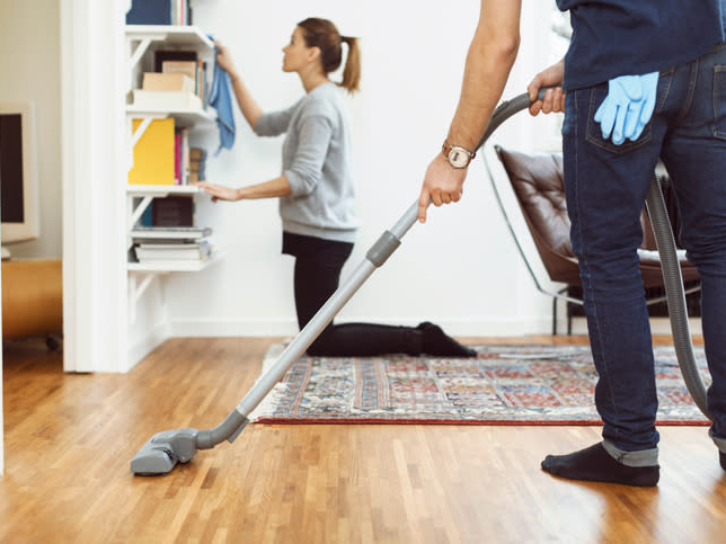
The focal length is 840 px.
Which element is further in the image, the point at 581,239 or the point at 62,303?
the point at 62,303

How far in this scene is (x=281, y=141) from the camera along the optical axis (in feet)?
11.3

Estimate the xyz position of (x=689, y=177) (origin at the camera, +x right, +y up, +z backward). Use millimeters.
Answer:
(545, 158, -1403)

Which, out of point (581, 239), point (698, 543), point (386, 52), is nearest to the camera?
point (698, 543)

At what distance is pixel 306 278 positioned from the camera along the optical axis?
2789mm

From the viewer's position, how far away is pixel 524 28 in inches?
140

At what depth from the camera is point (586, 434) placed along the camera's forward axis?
186 cm

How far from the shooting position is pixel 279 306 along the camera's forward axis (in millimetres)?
3520

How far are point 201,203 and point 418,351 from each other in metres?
1.19

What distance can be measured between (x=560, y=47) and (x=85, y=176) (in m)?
2.12

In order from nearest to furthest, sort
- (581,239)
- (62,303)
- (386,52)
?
(581,239) → (62,303) → (386,52)

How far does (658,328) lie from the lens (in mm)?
3692

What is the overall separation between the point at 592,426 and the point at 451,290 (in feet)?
5.39

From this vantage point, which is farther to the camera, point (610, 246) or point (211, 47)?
point (211, 47)

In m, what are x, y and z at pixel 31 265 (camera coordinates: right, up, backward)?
(-1.14, 0.02, -2.88)

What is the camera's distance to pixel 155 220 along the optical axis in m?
3.02

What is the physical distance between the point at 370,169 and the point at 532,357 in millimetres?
1111

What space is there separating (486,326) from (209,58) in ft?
5.19

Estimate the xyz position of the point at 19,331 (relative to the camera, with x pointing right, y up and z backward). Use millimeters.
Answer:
(-1173, -204, -2875)

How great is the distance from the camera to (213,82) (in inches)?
124

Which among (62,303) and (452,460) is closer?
(452,460)

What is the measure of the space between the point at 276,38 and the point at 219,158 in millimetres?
539

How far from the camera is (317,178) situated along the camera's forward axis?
8.98 feet
